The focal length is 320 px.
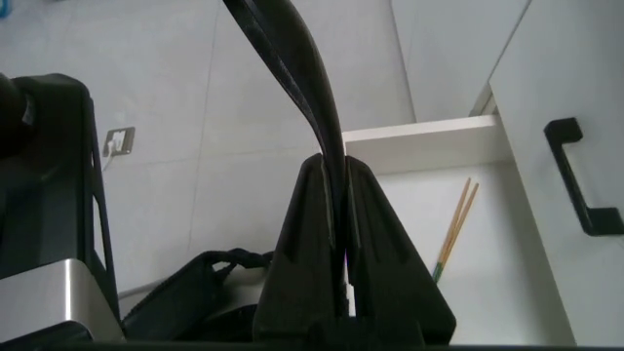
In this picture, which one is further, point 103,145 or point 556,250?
point 103,145

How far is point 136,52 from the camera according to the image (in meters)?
1.46

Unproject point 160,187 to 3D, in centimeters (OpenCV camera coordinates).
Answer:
(-54.1, 4.8, 115.5)

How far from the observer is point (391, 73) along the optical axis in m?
1.15

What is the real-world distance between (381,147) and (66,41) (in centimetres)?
185.9

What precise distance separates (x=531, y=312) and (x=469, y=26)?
442 millimetres

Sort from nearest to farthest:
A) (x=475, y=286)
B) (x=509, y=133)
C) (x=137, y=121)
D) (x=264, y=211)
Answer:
(x=509, y=133) → (x=475, y=286) → (x=264, y=211) → (x=137, y=121)

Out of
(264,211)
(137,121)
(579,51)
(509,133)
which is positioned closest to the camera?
(579,51)

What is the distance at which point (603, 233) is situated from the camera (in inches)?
9.91

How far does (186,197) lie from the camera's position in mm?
1118

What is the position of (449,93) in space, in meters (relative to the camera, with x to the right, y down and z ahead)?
(0.264, -0.154, 0.601)

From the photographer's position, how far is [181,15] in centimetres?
149.7

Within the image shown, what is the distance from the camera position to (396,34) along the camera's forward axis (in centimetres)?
121.6

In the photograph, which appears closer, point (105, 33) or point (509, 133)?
point (509, 133)

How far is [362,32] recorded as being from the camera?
1257 mm

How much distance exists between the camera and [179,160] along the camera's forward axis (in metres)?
1.18

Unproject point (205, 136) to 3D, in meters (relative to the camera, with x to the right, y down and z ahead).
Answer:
(-0.393, -0.141, 1.199)

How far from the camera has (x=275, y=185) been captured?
1.06 metres

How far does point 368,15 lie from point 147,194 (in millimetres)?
1098

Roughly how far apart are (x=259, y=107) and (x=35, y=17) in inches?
61.52

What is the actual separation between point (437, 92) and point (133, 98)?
4.039ft

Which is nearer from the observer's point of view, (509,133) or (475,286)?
(509,133)

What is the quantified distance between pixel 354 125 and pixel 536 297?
28.79 inches
